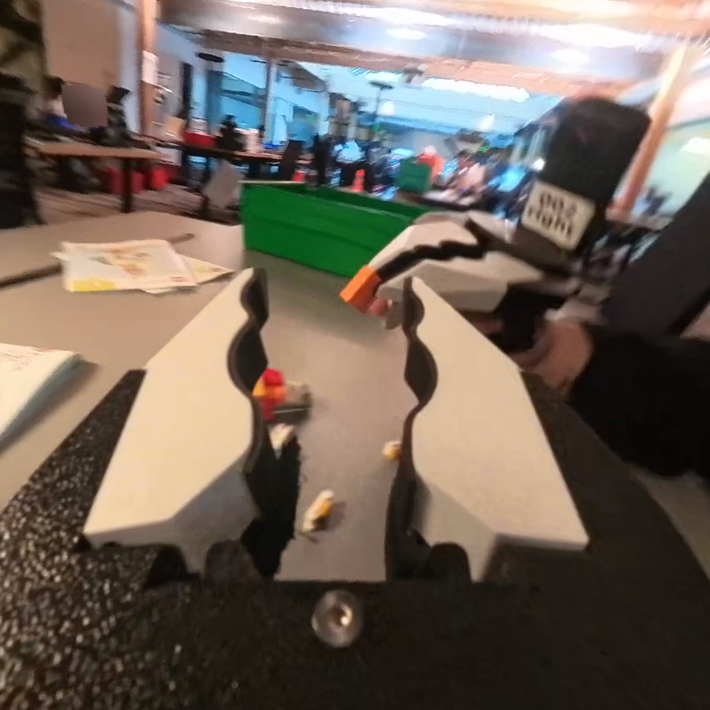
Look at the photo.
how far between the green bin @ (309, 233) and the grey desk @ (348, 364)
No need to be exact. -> Approximately 31 centimetres.
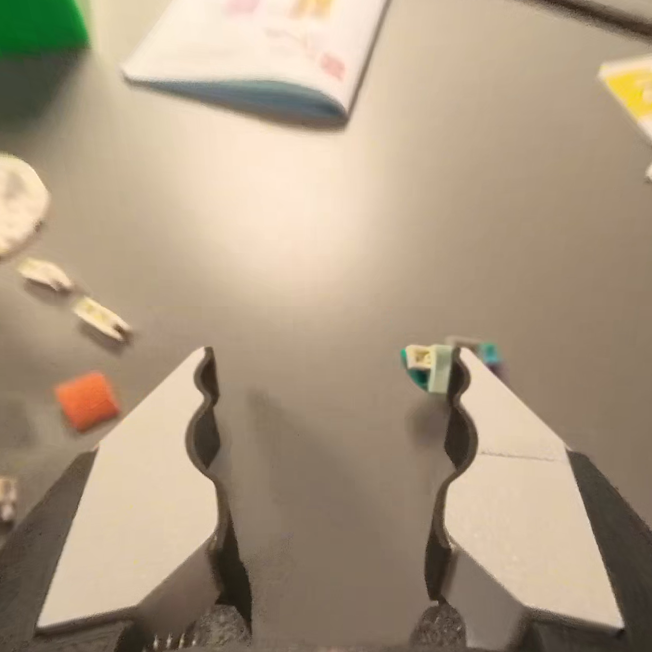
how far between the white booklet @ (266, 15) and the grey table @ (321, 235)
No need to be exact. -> Approximately 15 centimetres.
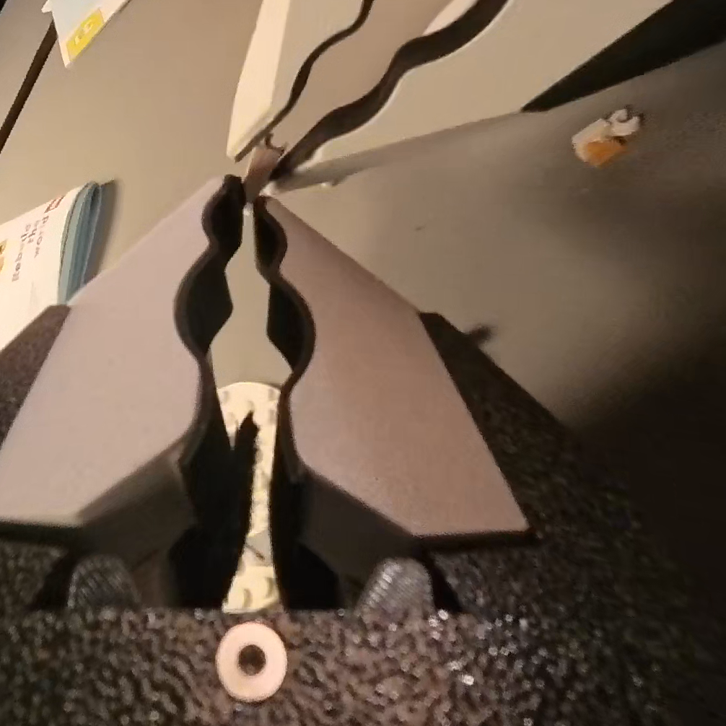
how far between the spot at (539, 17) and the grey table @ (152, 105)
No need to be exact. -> Approximately 23 centimetres.
